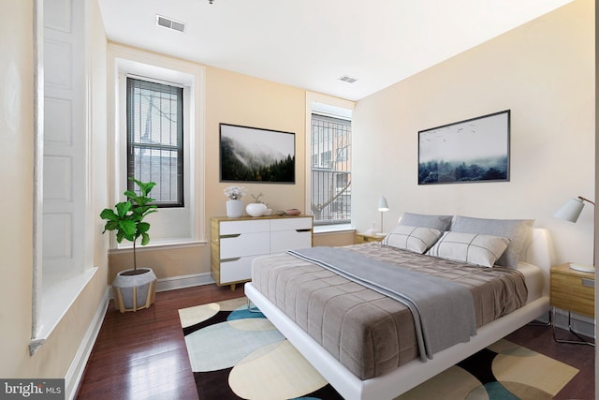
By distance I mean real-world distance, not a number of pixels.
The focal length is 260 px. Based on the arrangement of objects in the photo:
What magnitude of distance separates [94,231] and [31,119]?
1441mm

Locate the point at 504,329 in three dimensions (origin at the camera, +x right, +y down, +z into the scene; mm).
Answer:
(1555, 982, 1986)

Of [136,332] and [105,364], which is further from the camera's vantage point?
[136,332]

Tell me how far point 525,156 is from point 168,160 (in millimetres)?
4352

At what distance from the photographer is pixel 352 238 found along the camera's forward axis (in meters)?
4.87

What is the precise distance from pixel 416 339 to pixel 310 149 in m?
3.48

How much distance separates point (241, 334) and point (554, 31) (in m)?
4.06

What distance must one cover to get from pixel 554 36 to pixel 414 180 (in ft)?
6.53

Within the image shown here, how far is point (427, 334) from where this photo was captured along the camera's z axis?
1.52 meters

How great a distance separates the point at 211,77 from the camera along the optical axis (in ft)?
12.0

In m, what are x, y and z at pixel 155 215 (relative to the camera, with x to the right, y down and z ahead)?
(-2.01, 0.22, 3.65)

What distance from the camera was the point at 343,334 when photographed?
4.78 feet

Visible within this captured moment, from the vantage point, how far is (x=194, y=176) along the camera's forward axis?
3.60m

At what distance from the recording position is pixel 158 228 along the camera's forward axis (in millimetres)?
3656

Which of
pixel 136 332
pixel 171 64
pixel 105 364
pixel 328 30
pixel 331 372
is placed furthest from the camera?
pixel 171 64

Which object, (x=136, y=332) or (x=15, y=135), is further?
(x=136, y=332)

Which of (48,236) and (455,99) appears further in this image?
(455,99)

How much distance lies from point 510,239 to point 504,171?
2.61 feet

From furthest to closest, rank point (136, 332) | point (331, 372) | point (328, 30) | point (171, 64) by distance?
point (171, 64), point (328, 30), point (136, 332), point (331, 372)

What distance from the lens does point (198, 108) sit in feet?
11.7

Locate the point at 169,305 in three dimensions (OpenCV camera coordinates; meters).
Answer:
(-1.44, 1.17, 2.89)

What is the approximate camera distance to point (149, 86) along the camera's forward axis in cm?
363

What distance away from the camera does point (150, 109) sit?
3.64m
